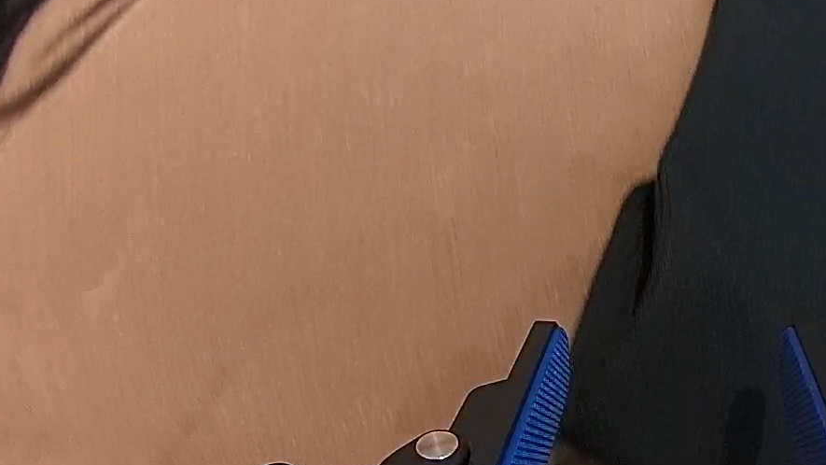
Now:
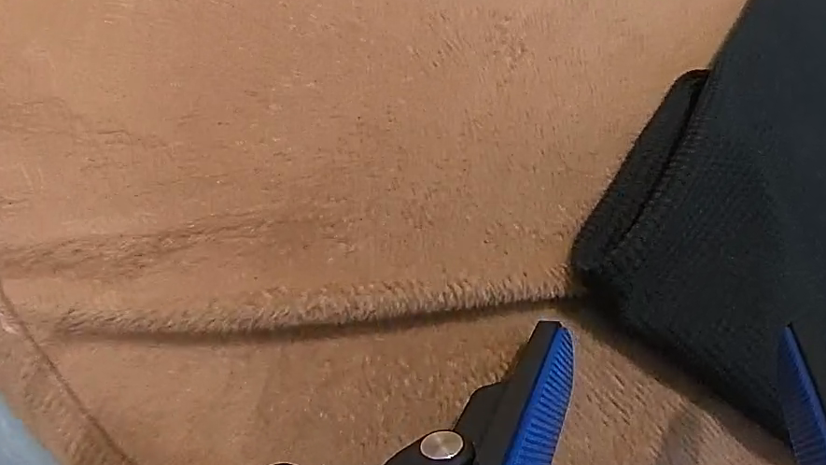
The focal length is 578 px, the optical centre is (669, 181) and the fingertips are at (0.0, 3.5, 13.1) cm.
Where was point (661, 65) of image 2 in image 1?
[614, 177]
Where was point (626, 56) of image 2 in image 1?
[571, 183]
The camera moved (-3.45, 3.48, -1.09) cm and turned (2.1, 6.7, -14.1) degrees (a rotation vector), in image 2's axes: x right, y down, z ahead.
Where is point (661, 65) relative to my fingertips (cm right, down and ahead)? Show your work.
Match in image 1: (614, 177)
Lens distortion: small
Without the rotation = (614, 177) rotated by (-2.1, -6.7, 14.1) degrees = (545, 176)
Disparity in x = 545 − 661 = -116 px
Pixels from centre = 545 − 669 = -124 px
Depth = (focal length × move right − pixels from centre × move ahead) ÷ disparity = (578 × (-3.45) − (-124) × (-1.09)) ÷ (-116) = (-1994.1 − 135.16) ÷ (-116) = -2129.26 ÷ (-116) = 18.4 cm
Right of the camera = (x − centre x) × depth ÷ focal length = (661 − 669) × 18.4 ÷ 578 = -0.3 cm
Down from the camera = (y − centre y) × depth ÷ focal length = (65 − 181) × 18.4 ÷ 578 = -3.7 cm
Offset = (right, down, depth) − fingertips = (-0.3, -3.7, 18.4) − (0.0, 3.5, 13.1) = (-0.3, -7.2, 5.3) cm
Would the fingertips close on that exact spot? no
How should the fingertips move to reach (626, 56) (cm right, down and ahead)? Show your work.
Match in image 1: (571, 183)
Lens distortion: small
Without the rotation = (571, 183) rotated by (-2.1, -6.7, 14.1) degrees = (500, 171)
Disparity in x = 500 − 626 = -126 px
Pixels from centre = 500 − 669 = -169 px
Depth = (focal length × move right − pixels from centre × move ahead) ÷ disparity = (578 × (-3.45) − (-169) × (-1.09)) ÷ (-126) = (-1994.1 − 184.21) ÷ (-126) = -2178.31 ÷ (-126) = 17.3 cm
Right of the camera = (x − centre x) × depth ÷ focal length = (626 − 669) × 17.3 ÷ 578 = -1.3 cm
Down from the camera = (y − centre y) × depth ÷ focal length = (56 − 181) × 17.3 ÷ 578 = -3.7 cm
Offset = (right, down, depth) − fingertips = (-1.3, -3.7, 17.3) − (0.0, 3.5, 13.1) = (-1.3, -7.2, 4.2) cm
Would the fingertips close on that exact spot? no
